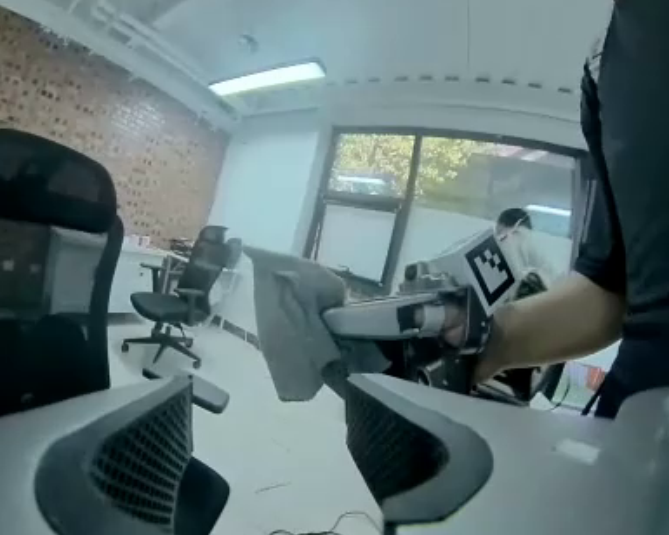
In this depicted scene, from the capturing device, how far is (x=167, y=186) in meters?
2.475

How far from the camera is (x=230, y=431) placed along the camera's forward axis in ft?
4.370

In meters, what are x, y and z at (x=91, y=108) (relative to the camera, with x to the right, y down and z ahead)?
(-2.120, -1.468, 1.476)

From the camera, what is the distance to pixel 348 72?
7.432 feet

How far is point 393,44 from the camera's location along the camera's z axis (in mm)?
1799

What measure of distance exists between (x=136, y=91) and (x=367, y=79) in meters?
2.384

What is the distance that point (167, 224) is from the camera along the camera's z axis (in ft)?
8.498

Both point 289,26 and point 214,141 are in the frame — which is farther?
point 214,141

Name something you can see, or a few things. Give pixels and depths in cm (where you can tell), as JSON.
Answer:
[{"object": "cloth", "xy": [296, 325]}, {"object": "chair", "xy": [37, 317], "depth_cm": 32.2}]

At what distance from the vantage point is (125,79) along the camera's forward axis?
1682mm

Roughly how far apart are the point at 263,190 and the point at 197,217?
961 mm

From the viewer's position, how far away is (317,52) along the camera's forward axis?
199.4cm

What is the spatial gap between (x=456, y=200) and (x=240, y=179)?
8.014 feet

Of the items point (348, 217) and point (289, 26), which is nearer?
point (289, 26)

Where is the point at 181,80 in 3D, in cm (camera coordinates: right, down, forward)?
(-160.8, -212.2, 219.1)

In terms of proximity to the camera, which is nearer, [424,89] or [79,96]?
[79,96]

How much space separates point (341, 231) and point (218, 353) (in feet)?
5.860

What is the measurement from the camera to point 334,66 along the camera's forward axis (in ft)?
7.215
